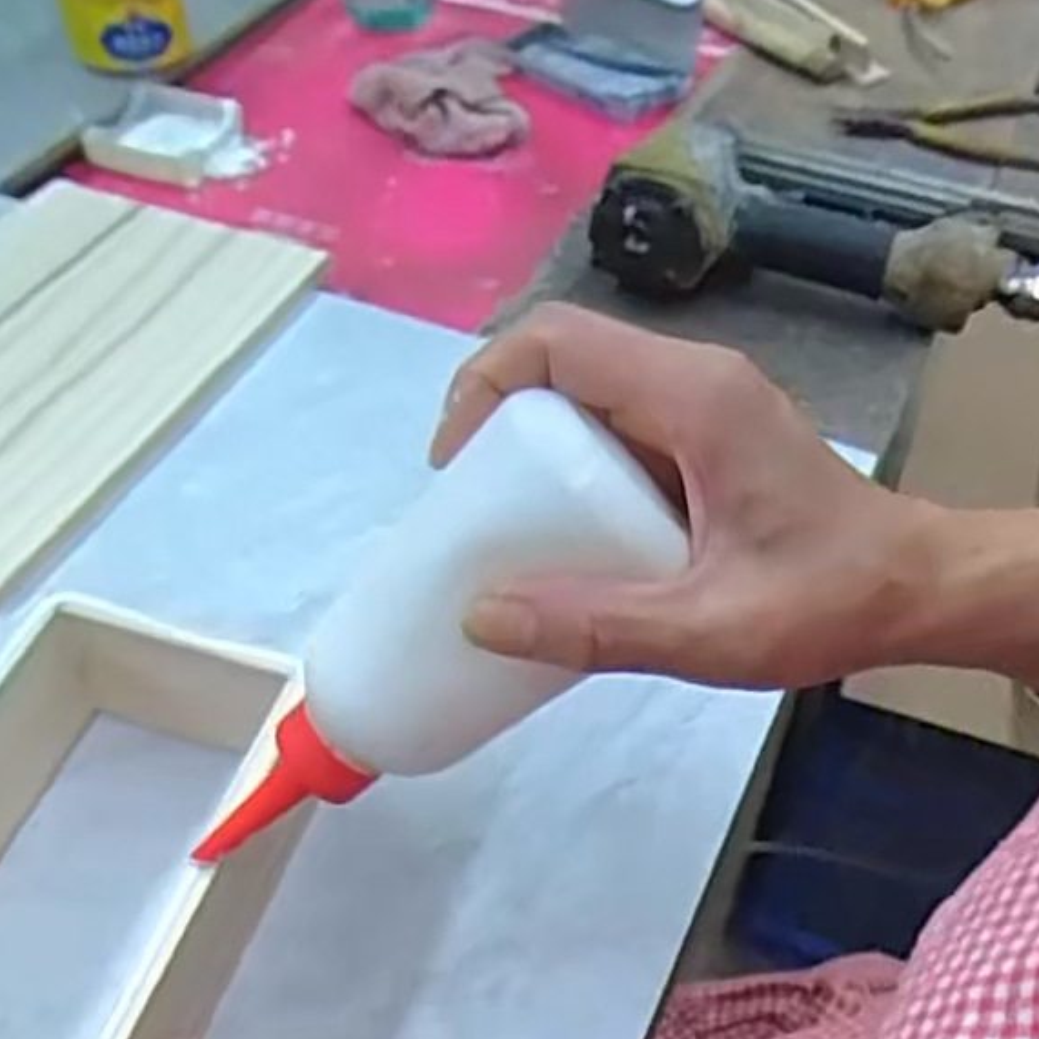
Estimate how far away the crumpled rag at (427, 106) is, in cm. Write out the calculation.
Endpoints: (350, 106), (520, 106)
True span ≈ 11.1 cm
Span in pixels = 520 − 350 = 170 px
Focal length ≈ 1190 px
Depth = focal length × true span / span in pixels = 1190 × 11.1 / 170 = 77.7 cm
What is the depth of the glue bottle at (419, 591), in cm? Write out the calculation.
Endpoints: (599, 423), (195, 863)
True span ≈ 15.1 cm
Span in pixels = √((599 − 195)² + (863 − 423)²) = 597 px
Depth = focal length × true span / span in pixels = 1190 × 15.1 / 597 = 30.1 cm
